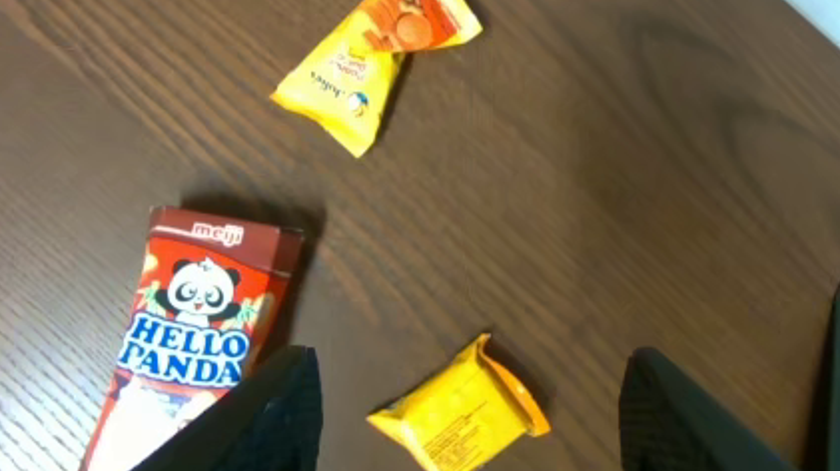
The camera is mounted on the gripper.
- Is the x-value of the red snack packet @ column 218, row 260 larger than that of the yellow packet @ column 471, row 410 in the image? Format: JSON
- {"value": "no"}
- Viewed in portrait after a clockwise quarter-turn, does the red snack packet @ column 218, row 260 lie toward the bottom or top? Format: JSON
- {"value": "top"}
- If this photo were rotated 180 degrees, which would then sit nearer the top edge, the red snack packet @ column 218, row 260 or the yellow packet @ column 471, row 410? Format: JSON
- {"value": "the yellow packet"}
